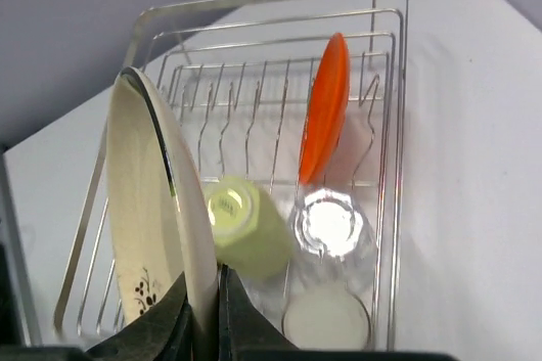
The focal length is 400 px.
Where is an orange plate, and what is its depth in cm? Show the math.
Position in the image: (324, 106)
Endpoints: (313, 183), (341, 33)
Apparent span = √((341 − 313)² + (183 − 33)²) = 153 px
True span ≈ 13.5 cm
Depth = focal length × true span / apparent span = 400 × 13.5 / 153 = 35.3 cm
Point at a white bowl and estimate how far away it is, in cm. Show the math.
Position in the image: (327, 319)
Endpoints: (284, 315), (367, 315)
Apparent span = 367 − 284 = 83 px
True span ≈ 6.3 cm
Depth = focal length × true span / apparent span = 400 × 6.3 / 83 = 30.4 cm
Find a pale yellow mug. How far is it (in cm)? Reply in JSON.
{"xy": [247, 229], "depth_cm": 33.4}
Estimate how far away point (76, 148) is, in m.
0.611
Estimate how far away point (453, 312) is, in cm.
38.5
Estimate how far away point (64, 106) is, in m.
0.672
